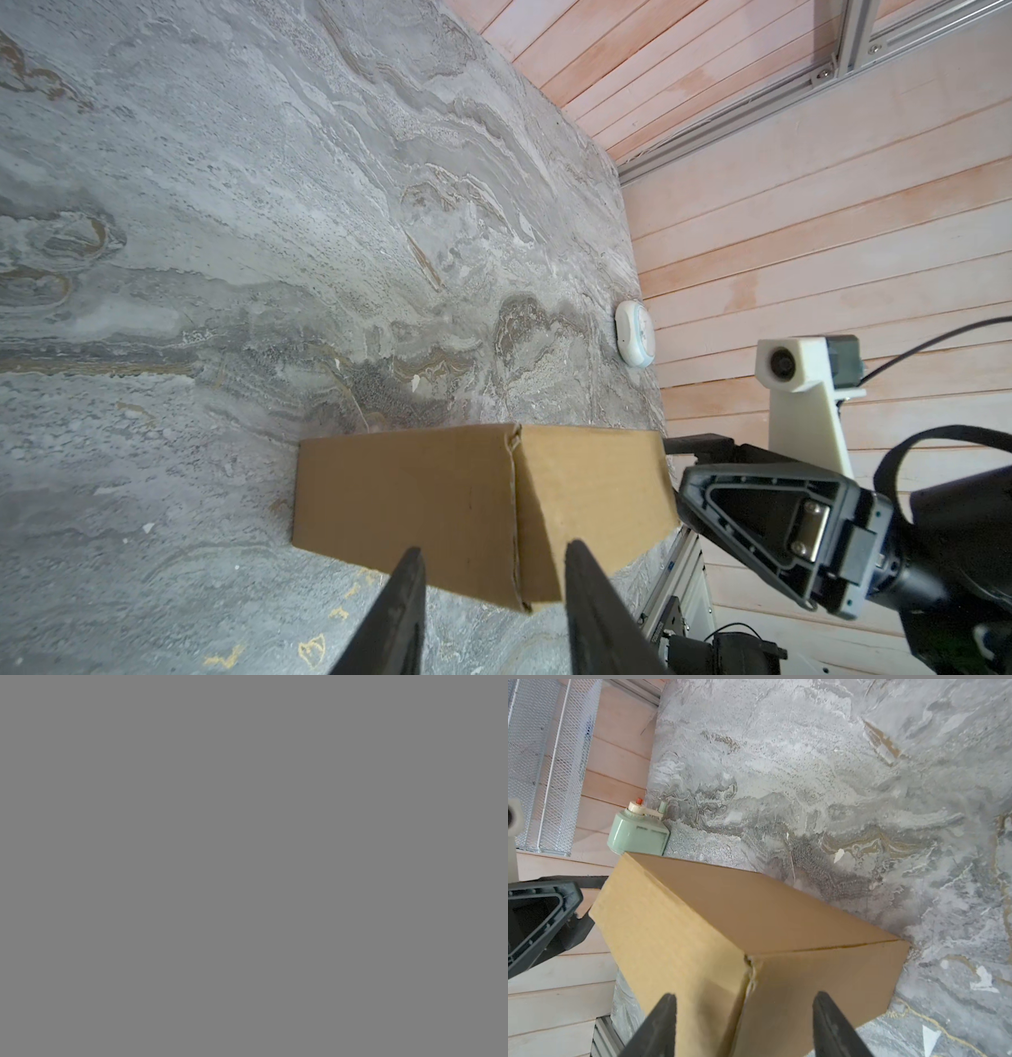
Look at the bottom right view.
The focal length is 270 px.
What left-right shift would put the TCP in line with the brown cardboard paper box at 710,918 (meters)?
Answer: 0.012 m left to line up with the brown cardboard paper box at 710,918.
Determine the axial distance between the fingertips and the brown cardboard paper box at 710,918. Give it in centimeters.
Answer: Roughly 2.8 cm ahead of the tips.
